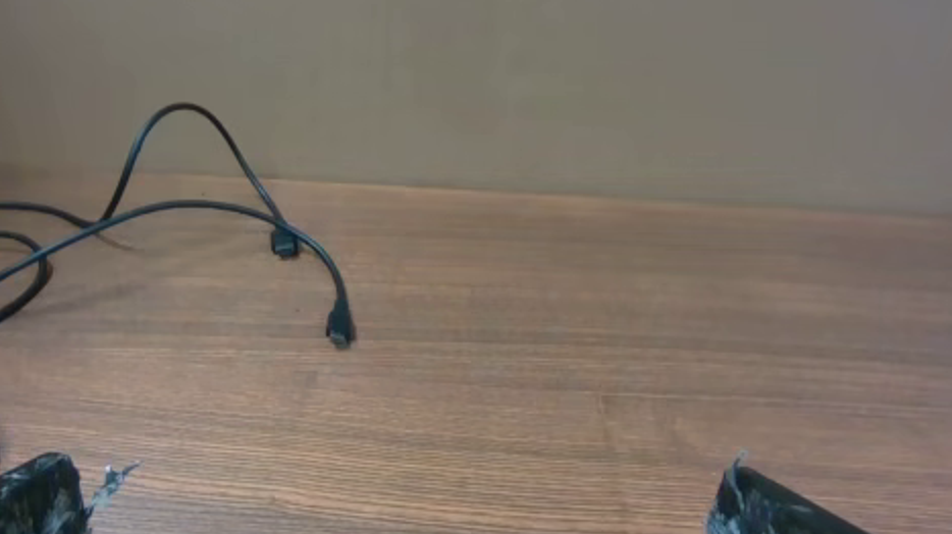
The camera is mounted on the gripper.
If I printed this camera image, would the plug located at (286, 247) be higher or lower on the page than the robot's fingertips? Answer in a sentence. The plug located at (286, 247) is higher in the camera image.
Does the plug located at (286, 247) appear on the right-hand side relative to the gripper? Nope
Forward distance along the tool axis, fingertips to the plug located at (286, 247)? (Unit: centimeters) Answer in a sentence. Along the gripper's pointing direction, the plug located at (286, 247) lies ahead of the fingertips by 39 cm.
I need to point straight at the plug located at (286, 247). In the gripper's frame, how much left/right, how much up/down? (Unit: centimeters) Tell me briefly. Shift 9 cm to the left and 14 cm down.
